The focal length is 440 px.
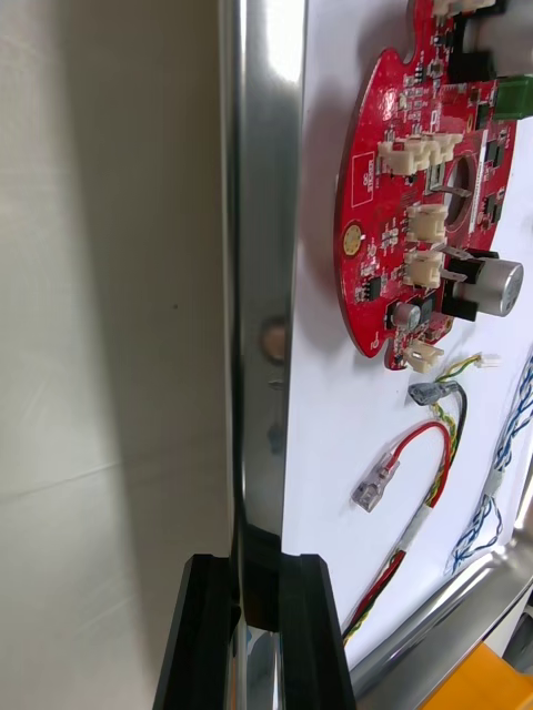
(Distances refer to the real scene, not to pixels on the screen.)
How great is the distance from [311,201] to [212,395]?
0.062 m

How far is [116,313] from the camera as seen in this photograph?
104 millimetres

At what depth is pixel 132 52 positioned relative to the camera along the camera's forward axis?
86 millimetres

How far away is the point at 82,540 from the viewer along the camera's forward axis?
0.125 meters

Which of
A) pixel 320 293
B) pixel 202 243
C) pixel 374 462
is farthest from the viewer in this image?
pixel 374 462

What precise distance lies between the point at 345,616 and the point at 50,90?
26.4 centimetres

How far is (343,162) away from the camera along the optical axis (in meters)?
0.114

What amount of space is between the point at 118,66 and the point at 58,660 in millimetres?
168

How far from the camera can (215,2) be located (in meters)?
0.090

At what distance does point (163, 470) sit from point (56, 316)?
0.058 m

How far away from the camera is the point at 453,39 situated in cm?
11.8

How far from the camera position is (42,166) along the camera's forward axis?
0.084m

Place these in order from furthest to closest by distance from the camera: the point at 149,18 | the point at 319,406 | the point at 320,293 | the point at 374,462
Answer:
the point at 374,462, the point at 319,406, the point at 320,293, the point at 149,18

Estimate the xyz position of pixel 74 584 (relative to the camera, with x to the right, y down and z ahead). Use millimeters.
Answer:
(-54, 68, 129)

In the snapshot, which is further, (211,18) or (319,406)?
(319,406)

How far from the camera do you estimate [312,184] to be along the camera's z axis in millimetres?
119

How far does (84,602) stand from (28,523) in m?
0.039

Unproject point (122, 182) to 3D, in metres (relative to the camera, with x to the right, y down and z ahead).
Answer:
(-0.029, -0.037, 0.094)

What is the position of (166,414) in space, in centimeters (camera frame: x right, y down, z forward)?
(-2.6, 1.7, 12.4)

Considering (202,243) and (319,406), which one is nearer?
(202,243)

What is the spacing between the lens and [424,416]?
0.207m

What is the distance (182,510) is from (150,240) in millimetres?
87

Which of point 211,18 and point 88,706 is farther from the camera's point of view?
point 88,706
